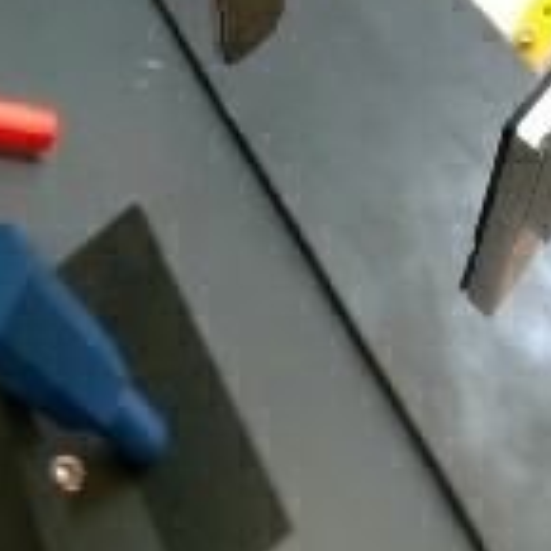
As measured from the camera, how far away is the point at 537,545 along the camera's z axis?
12.03 inches

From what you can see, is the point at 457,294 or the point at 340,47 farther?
the point at 340,47

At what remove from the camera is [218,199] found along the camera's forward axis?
0.37 m

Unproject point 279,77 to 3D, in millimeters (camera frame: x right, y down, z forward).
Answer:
(3, -109, 436)

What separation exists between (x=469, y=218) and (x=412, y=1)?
0.488 ft

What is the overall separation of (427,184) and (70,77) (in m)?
0.23

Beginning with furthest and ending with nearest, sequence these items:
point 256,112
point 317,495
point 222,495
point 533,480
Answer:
point 256,112 > point 533,480 > point 317,495 > point 222,495

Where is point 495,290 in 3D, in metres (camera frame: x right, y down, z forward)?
(0.045, 0.002, 0.118)

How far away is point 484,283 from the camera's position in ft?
0.39

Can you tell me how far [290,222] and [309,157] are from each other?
1.52 inches

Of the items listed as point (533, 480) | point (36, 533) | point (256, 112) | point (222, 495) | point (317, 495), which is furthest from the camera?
point (256, 112)

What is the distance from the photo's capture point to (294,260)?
0.38m

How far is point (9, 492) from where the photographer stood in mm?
151

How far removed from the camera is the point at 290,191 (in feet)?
1.31

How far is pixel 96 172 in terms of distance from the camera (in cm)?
31.5

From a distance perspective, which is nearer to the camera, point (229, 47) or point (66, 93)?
point (229, 47)

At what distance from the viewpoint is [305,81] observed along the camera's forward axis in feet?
1.42

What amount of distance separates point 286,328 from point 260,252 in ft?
0.15

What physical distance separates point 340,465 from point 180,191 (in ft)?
0.49

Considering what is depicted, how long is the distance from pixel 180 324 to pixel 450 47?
0.29 metres

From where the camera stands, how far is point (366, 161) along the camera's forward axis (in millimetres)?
401

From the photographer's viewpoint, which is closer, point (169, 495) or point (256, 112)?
point (169, 495)

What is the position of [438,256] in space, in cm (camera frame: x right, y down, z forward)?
(10.4, -0.9, 37.1)
